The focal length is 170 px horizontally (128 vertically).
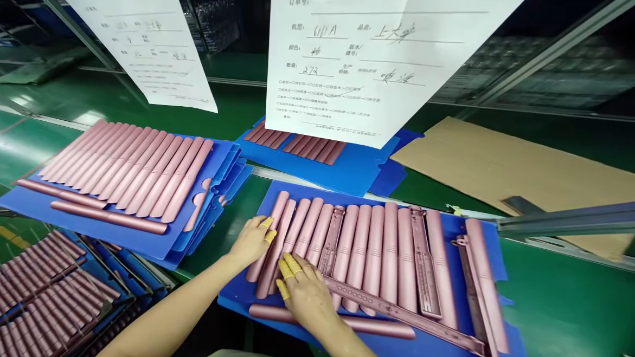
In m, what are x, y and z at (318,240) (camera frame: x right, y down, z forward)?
(-0.003, 0.185, 0.404)

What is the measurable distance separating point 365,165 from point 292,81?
483mm

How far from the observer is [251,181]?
0.532m

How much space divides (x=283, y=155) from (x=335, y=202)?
0.269m

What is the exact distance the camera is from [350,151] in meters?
0.646

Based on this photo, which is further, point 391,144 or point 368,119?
point 391,144

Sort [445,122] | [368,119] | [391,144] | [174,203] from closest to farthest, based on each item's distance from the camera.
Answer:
[368,119], [174,203], [391,144], [445,122]

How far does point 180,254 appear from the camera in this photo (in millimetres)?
285

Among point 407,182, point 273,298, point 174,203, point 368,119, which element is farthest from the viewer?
point 407,182

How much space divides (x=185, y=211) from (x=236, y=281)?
0.755ft

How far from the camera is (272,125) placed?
8.76 inches

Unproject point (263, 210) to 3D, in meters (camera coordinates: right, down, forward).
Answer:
(-0.136, 0.108, 0.416)

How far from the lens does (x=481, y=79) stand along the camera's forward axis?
0.827 m

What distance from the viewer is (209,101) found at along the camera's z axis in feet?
0.695

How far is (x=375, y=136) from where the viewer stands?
0.224 m

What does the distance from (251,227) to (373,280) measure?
0.278 meters

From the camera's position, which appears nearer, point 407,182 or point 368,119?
point 368,119

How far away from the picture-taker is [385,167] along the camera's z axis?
0.641 meters

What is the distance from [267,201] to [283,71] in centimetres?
35.6

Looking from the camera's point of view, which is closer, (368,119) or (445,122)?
(368,119)

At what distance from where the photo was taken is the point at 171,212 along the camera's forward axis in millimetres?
278

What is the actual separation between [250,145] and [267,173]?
0.168m

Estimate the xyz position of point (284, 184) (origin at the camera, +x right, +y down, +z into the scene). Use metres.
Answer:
(-0.094, 0.024, 0.473)
